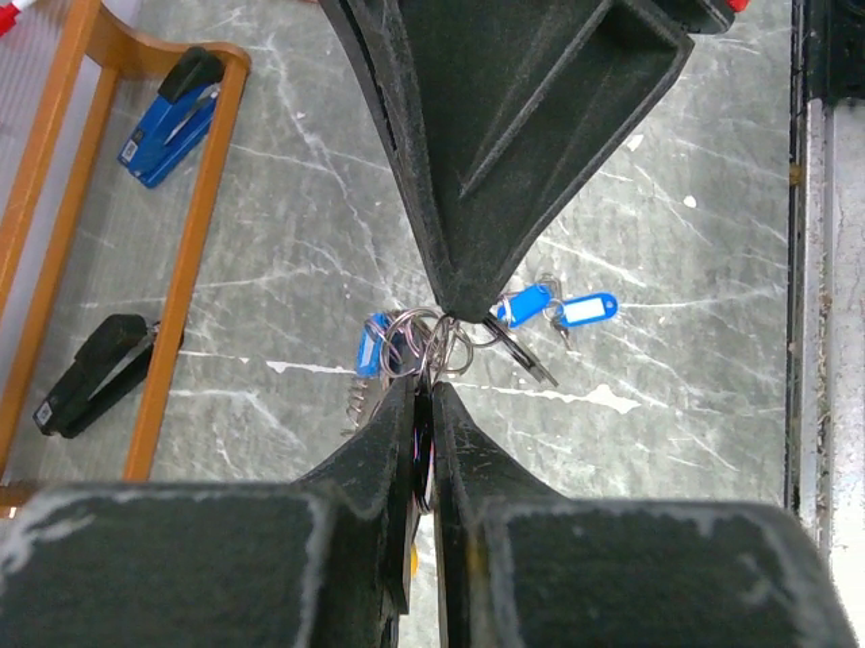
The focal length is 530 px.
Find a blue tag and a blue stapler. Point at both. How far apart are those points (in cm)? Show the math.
Blue tag: at (599, 307), depth ≈ 43.1 cm
Blue stapler: at (176, 122), depth ≈ 54.2 cm
Gap in the image plane ≈ 44.6 cm
Depth gap = 54.2 − 43.1 = 11.1 cm
Straight-line distance = √(gap in the image plane² + depth gap²) = √(44.6² + 11.1²) = 46.0 cm
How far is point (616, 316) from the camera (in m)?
0.429
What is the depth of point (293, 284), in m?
0.507
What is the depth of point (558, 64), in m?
0.102
